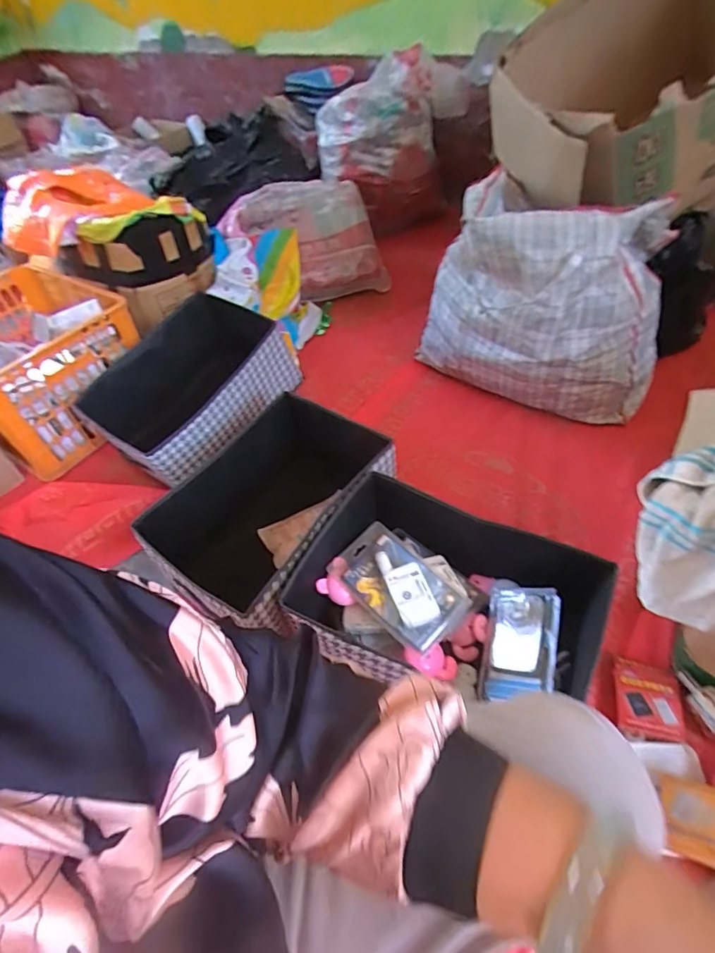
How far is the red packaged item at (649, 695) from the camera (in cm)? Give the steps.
Edges: (646, 665), (647, 741)
True size ≈ 11.3 cm
Size in pixels = √((647 − 646)² + (741 − 665)²) = 76 px
Focal length ≈ 470 px
Distance from the camera = focal length × true size / size in pixels = 470 × 11.3 / 76 = 69.9 cm
